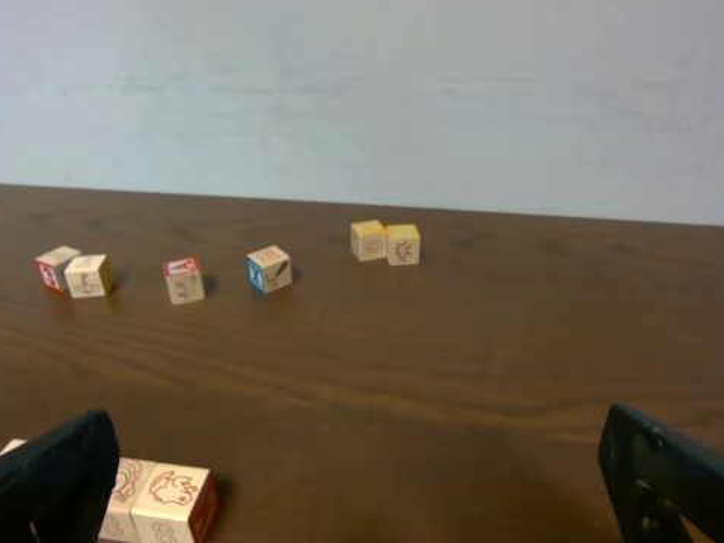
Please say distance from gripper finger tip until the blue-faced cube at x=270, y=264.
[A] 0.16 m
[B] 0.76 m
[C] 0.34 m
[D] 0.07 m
C
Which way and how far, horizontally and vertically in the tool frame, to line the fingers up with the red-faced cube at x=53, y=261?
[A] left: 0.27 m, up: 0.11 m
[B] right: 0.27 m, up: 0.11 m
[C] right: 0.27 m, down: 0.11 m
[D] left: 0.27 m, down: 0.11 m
D
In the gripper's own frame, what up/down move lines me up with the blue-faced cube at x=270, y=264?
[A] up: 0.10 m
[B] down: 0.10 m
B
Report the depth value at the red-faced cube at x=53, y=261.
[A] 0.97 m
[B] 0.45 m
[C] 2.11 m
B
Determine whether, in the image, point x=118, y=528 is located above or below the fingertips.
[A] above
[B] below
B
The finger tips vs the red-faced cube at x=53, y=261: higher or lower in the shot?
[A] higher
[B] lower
B
